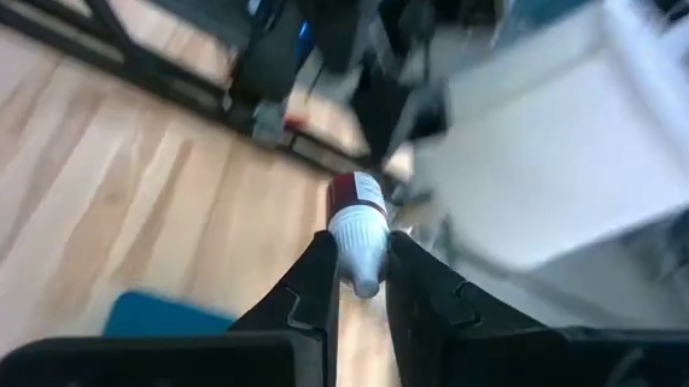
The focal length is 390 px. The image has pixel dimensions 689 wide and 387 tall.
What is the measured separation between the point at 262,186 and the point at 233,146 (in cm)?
7.9

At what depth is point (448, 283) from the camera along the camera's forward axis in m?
0.076

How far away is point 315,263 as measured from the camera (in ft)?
0.278

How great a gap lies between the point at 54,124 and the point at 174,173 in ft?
0.500

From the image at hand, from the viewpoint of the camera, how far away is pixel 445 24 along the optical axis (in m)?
0.231

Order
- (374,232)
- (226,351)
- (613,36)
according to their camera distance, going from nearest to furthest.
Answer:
(226,351)
(374,232)
(613,36)

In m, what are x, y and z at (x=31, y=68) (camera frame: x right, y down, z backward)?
(-0.406, -0.163, -0.488)

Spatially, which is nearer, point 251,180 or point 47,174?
point 47,174

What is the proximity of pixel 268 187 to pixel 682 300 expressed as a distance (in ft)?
15.626

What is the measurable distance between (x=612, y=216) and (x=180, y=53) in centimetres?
64.2

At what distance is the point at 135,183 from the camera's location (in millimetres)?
502

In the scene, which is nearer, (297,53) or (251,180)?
(297,53)

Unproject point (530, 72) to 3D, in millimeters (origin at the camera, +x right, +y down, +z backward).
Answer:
(184, -120, -394)

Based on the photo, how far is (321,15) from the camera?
17.9 centimetres

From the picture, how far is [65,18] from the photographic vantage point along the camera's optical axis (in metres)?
0.532

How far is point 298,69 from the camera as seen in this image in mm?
551

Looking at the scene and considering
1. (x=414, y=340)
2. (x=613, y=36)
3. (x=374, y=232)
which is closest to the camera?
(x=414, y=340)

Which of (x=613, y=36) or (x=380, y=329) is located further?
(x=380, y=329)

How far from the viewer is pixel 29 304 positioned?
38.1 cm

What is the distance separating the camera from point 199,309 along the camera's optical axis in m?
0.450

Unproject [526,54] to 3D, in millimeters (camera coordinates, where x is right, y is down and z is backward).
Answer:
(183, -140, -398)

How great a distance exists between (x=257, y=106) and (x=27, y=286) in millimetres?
379

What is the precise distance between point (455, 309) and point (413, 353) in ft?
0.066
